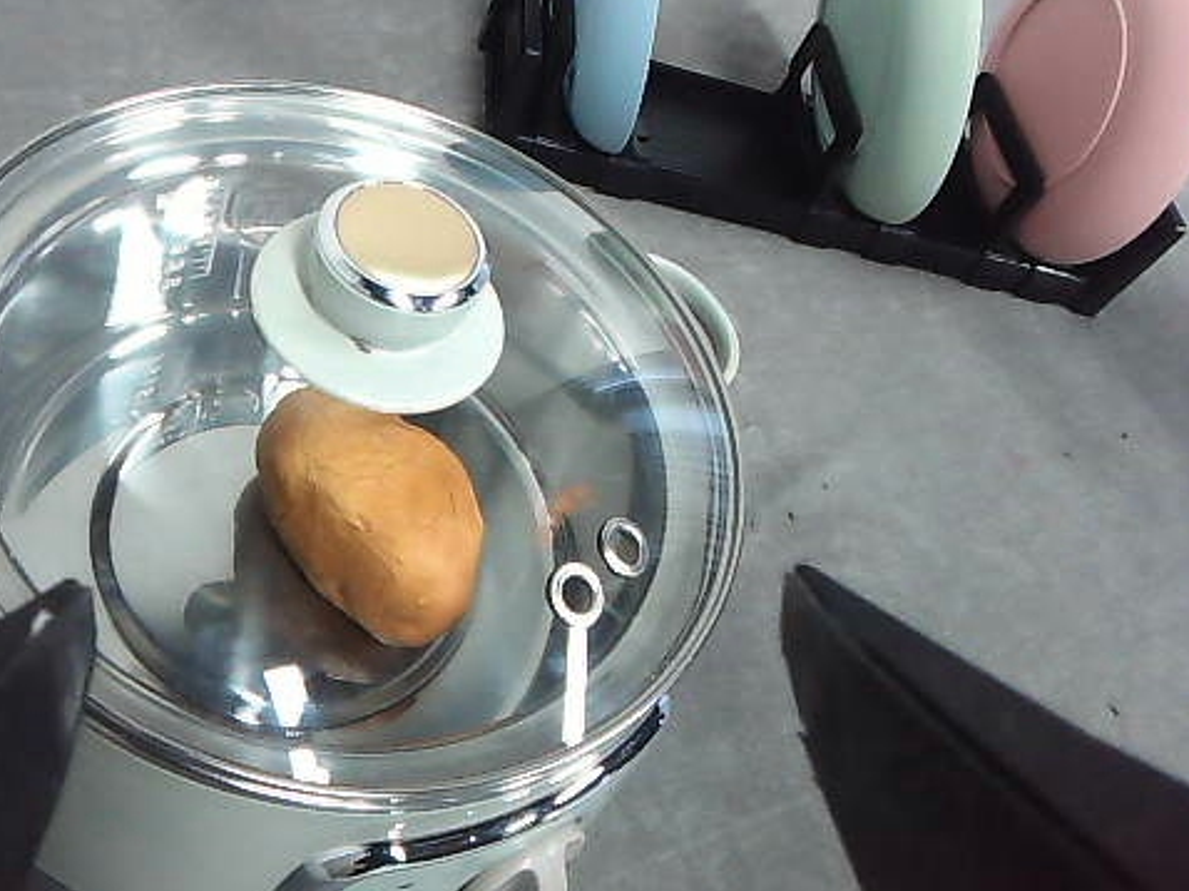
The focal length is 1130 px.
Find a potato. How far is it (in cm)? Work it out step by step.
Pixel: (369, 501)
Edges: (265, 425), (472, 591)
Span in pixels = √((472 - 265)² + (591 - 425)²) = 265 px
Physical span ≈ 8.6 cm
Depth = focal length × physical span / span in pixels = 1130 × 8.6 / 265 = 36.7 cm
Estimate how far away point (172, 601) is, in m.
0.380
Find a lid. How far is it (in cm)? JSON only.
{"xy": [93, 377], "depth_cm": 38.1}
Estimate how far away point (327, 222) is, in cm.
28.6
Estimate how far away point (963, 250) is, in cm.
68.3
